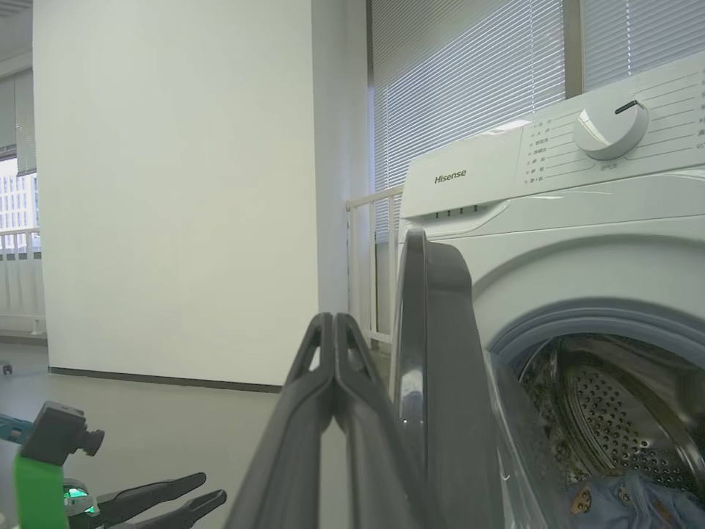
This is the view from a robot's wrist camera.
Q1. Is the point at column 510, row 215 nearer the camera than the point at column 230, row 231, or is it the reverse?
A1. The point at column 510, row 215.

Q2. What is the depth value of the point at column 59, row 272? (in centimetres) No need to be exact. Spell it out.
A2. One hundred eighty-one centimetres.

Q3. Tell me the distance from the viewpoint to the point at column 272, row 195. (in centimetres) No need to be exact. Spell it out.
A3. One hundred sixty-one centimetres.

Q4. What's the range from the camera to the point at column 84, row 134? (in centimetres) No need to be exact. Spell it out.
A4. One hundred seventy-two centimetres.

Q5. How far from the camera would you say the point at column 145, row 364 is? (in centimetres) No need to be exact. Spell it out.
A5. One hundred seventy centimetres.

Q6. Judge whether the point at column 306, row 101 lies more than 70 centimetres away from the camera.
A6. Yep.

